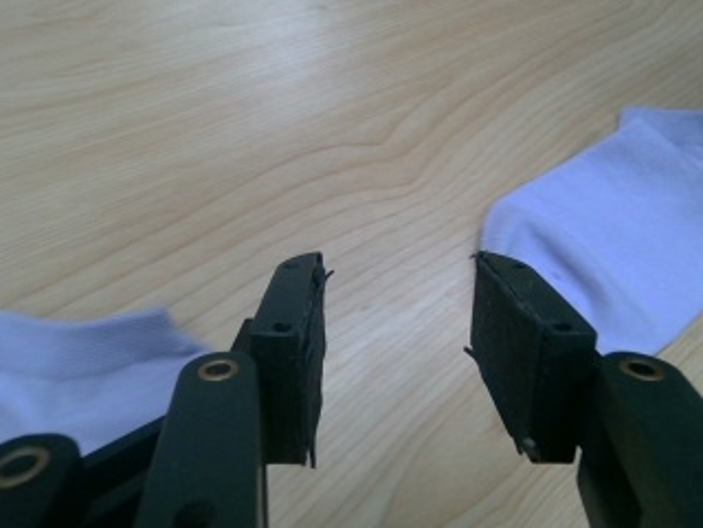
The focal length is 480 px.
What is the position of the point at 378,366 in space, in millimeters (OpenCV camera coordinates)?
(9, 35, 162)

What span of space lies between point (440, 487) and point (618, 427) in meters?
0.096

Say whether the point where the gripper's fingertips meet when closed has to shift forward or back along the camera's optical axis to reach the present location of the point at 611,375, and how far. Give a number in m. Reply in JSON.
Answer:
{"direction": "back", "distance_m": 0.047}

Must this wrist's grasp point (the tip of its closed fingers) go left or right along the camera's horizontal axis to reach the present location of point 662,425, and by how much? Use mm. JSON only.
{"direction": "right", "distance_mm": 28}

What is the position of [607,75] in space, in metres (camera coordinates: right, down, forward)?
(0.139, -0.102, 0.258)

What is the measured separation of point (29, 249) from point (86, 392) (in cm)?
6.3

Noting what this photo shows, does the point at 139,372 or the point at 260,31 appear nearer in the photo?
the point at 139,372

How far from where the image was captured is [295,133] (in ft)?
0.694

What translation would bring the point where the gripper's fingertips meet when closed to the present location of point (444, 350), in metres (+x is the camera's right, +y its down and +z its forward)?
(0.024, 0.023, 0.054)

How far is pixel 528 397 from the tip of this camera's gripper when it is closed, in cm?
4.4

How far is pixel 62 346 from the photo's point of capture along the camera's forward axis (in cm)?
14.3

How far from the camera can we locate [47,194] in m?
0.182

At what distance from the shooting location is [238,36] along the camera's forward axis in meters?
0.241

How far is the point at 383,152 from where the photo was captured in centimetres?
21.2

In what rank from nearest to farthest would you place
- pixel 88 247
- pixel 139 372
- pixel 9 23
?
pixel 139 372 → pixel 88 247 → pixel 9 23

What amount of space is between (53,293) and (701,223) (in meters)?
0.260

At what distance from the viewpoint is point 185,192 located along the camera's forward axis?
0.621 ft

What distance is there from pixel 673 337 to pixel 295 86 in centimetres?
19.2

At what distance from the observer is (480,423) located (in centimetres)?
15.6

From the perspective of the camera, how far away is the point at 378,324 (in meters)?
0.170

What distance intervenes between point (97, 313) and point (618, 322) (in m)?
0.187

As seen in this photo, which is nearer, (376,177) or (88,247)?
(88,247)

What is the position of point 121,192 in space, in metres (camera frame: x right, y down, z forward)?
(-0.090, -0.028, 0.186)

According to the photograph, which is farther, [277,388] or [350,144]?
[350,144]

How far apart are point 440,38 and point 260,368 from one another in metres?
0.239

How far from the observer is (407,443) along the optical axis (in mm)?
151

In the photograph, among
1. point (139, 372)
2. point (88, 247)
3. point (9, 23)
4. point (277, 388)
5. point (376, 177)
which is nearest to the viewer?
point (277, 388)
